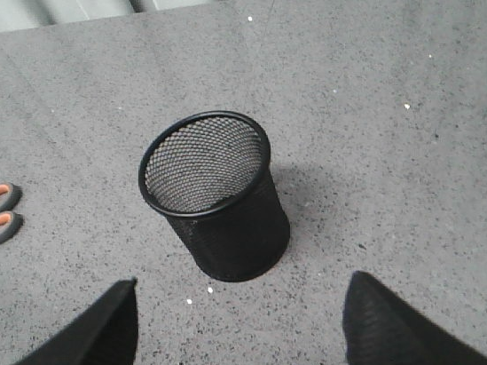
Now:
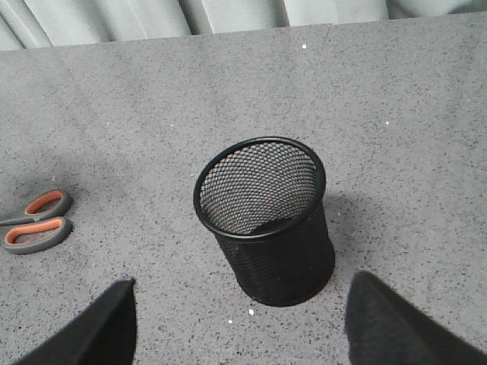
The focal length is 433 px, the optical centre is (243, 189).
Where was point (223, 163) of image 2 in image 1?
[168, 142]
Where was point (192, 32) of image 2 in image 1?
[136, 10]
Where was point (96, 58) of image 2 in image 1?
[36, 43]
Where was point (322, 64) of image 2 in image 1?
[269, 36]
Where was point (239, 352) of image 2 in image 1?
[199, 330]
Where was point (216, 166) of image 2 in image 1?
[161, 145]
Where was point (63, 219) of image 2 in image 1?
[12, 214]
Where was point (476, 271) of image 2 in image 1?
[424, 230]
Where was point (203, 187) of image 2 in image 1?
[148, 168]
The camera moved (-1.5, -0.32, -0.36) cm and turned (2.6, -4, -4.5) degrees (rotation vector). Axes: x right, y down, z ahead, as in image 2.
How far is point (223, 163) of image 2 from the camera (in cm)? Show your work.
Match in image 1: (168, 142)
Lens distortion: small
Corrected for the turn = (168, 142) rotated by (-2.6, 4, 4.5) degrees = (202, 158)
Parallax in x = 202 - 223 = -21 px
Pixels from centre = 202 - 243 = -41 px
Depth = (focal length * move right - pixels from centre * move ahead) / parallax = (433 * (-1.5) - (-41) * (-0.36)) / (-21) = (-649.5 - 14.76) / (-21) = -664.26 / (-21) = 31.6 cm
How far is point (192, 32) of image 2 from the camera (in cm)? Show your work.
Match in image 1: (136, 10)
Lens distortion: small
Corrected for the turn = (136, 10) rotated by (-2.6, 4, 4.5) degrees = (182, 28)
Parallax in x = 182 - 192 = -10 px
Pixels from centre = 182 - 243 = -61 px
Depth = (focal length * move right - pixels from centre * move ahead) / parallax = (433 * (-1.5) - (-61) * (-0.36)) / (-10) = (-649.5 - 21.96) / (-10) = -671.46 / (-10) = 67.1 cm
